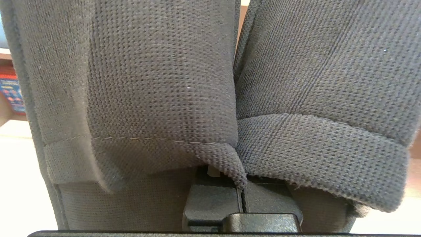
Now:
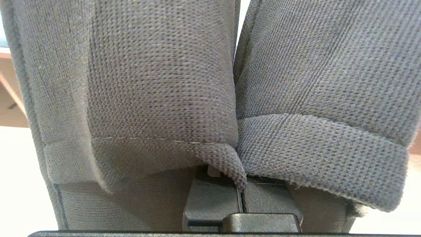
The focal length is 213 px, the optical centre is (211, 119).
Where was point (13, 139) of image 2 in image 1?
out of view
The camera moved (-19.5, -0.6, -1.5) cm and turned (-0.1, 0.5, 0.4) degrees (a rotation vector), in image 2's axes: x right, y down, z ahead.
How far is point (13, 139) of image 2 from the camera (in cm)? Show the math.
Same point in image 1: out of view, so can't triangulate
Depth: about 83.3 cm
